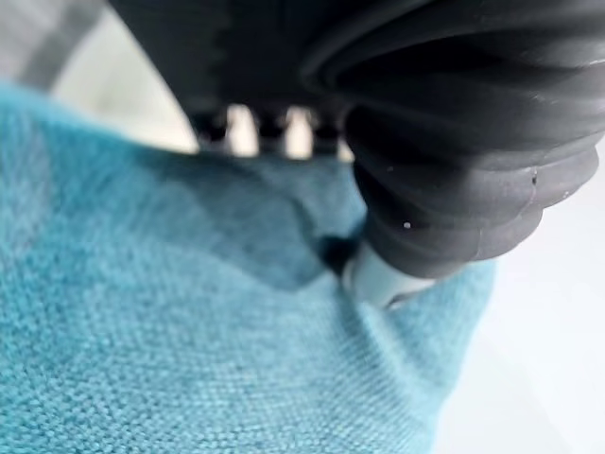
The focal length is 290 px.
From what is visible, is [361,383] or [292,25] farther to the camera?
[361,383]

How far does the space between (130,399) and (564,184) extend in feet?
0.362

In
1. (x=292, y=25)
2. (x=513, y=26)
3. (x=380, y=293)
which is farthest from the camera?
(x=380, y=293)

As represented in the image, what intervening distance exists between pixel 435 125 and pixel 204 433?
88 mm

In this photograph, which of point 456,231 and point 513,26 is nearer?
point 513,26

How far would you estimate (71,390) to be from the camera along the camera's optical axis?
2.71 inches

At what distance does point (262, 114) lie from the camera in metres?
0.098

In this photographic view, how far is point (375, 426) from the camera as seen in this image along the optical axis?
0.299 feet

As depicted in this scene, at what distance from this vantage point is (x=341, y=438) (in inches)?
3.42

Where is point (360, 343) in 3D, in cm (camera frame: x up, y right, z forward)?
(-3.3, 1.7, 9.7)

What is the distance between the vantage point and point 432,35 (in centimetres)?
4.6

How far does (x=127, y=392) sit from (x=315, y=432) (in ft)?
0.167

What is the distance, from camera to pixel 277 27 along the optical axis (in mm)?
64

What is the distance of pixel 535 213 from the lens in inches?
2.71

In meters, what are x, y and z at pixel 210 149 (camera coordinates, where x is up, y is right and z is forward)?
(0.033, -0.034, 0.103)

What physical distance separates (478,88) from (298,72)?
1.80 inches

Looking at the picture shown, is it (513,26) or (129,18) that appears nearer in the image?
(513,26)

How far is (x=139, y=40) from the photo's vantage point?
0.237ft

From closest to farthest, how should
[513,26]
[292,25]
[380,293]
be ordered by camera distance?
[513,26]
[292,25]
[380,293]

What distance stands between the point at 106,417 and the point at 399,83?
0.321ft

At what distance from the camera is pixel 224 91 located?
0.091 meters

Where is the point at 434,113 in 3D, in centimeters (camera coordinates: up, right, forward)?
(2.4, 2.3, 5.4)
